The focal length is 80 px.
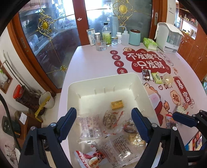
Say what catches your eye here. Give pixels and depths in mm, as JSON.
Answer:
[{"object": "white bin", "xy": [136, 90], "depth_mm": 277}, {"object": "yellow box", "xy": [117, 105], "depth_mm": 271}]

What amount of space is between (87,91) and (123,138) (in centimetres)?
20.9

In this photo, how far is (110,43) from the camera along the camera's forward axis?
0.56 m

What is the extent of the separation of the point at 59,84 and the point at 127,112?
112.1 cm

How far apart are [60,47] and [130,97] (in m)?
0.78

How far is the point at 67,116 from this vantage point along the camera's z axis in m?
0.09

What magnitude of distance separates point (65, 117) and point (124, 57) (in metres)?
0.48

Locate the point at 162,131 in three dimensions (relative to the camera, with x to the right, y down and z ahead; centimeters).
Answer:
(6.1, 4.5, 5.5)

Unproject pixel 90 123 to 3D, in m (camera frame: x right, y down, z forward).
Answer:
(-0.038, 0.108, 0.222)

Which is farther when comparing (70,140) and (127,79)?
(127,79)

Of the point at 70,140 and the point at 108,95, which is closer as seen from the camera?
the point at 70,140

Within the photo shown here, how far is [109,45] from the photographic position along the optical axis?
571 mm

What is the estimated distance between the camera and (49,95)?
41.00 inches

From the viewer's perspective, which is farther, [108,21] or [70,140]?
[108,21]

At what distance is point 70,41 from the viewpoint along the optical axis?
2.026ft

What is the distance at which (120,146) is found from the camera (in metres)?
0.16

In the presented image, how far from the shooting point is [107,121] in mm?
232

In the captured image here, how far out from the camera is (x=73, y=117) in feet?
0.33
